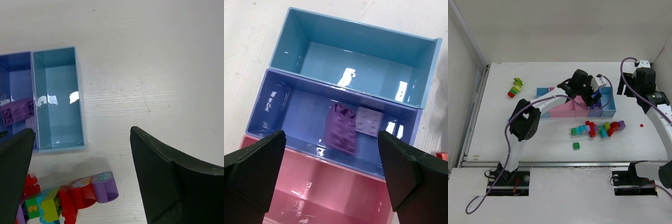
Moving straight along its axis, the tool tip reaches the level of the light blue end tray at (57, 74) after 8.5 in.
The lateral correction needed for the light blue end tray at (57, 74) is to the left.
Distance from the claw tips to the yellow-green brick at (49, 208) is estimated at 8.0 in.
